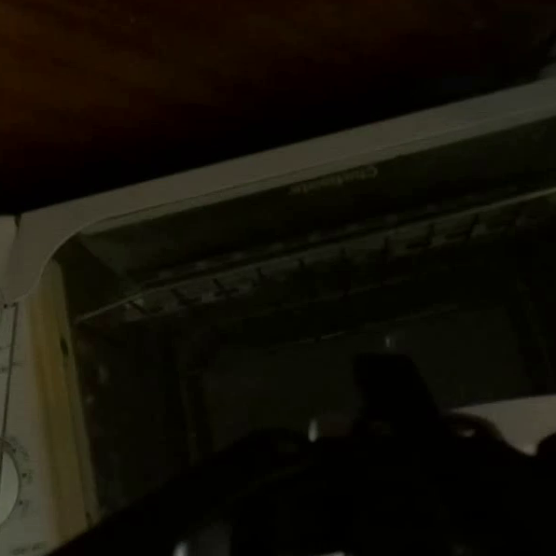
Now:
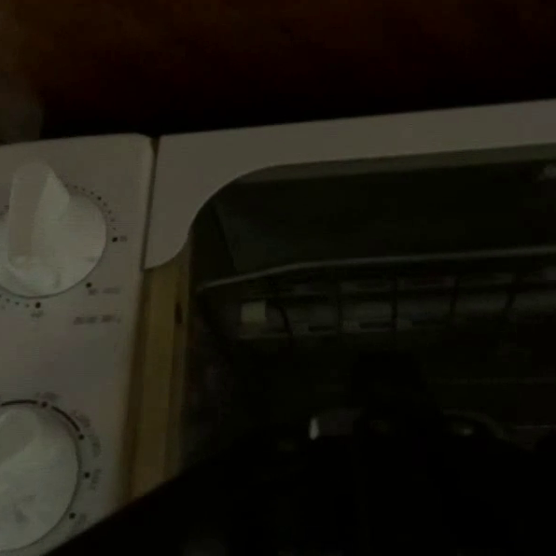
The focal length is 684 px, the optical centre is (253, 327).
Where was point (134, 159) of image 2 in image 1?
[5, 235]
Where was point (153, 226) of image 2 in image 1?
[30, 288]
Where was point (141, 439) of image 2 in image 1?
[56, 443]
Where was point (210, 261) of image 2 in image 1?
[81, 292]
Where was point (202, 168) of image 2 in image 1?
[56, 235]
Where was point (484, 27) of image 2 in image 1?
[237, 92]
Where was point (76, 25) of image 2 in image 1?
out of view
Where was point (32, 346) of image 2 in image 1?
out of view
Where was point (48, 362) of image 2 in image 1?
out of view
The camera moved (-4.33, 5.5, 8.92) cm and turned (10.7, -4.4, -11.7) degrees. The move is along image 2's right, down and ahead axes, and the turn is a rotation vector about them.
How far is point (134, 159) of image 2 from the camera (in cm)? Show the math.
Same point in image 1: (5, 235)
Lens distortion: small
Corrected for the turn = (5, 235) rotated by (-10.7, 4.4, 11.7) degrees = (76, 322)
Disparity in y = 322 - 159 = 163 px
Pixels from centre = 322 - 327 = -5 px
Depth = (focal length · move down - pixels from centre · move ahead) / disparity = (684 · 5.5 - (-5) · 8.92) / 163 = (3762 - (-44.6)) / 163 = 3806.6 / 163 = 23.4 cm
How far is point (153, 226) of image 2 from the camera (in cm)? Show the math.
Same point in image 1: (30, 288)
Lens distortion: small
Corrected for the turn = (30, 288) rotated by (-10.7, 4.4, 11.7) degrees = (86, 376)
Disparity in y = 376 - 226 = 150 px
Pixels from centre = 376 - 327 = 49 px
Depth = (focal length · move down - pixels from centre · move ahead) / disparity = (684 · 5.5 - 49 · 8.92) / 150 = (3762 - 437.08) / 150 = 3324.92 / 150 = 22.2 cm
